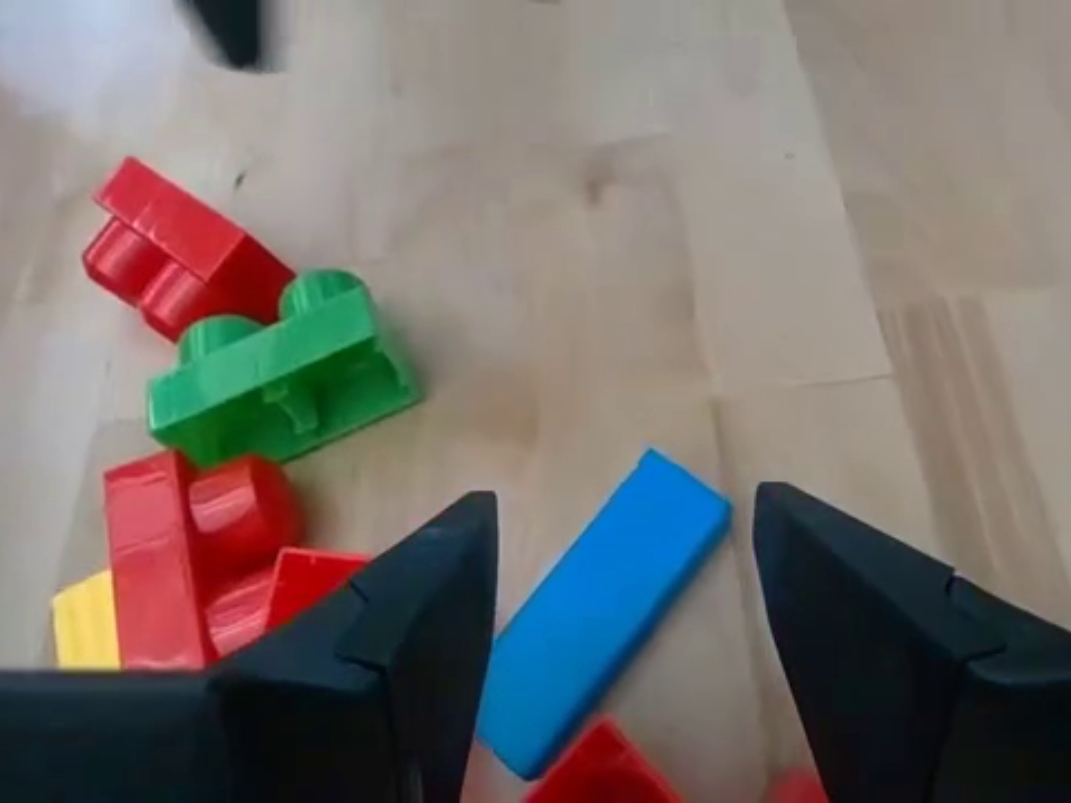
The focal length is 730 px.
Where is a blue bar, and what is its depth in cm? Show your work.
Location: (601, 601)
Edge pixels: (489, 746), (699, 479)
Apparent size = √((699 - 489)² + (746 - 479)²) = 340 px
True size ≈ 7.4 cm
Distance from the camera = focal length × true size / apparent size = 730 × 7.4 / 340 = 15.9 cm
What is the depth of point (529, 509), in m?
0.187
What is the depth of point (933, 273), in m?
0.195
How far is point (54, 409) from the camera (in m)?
0.229
